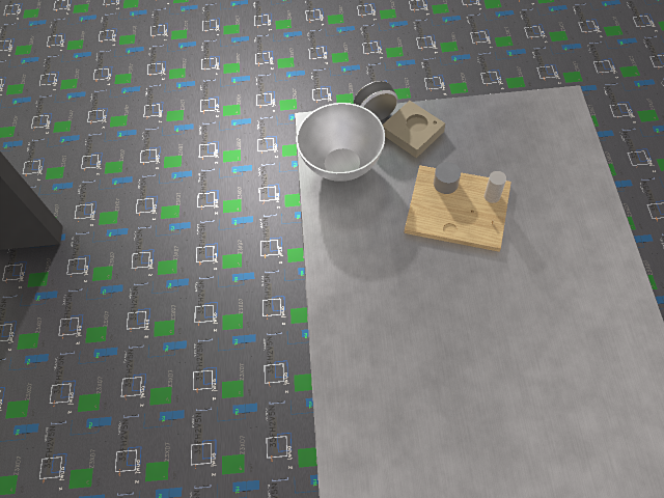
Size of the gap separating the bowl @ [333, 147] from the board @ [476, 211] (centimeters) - 9 cm
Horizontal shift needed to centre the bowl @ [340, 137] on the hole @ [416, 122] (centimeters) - 17 cm
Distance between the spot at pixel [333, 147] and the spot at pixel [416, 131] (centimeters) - 17 cm
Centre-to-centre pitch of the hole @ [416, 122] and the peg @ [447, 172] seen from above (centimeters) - 14 cm
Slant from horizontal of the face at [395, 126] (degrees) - 0°
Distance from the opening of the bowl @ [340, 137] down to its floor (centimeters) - 8 cm
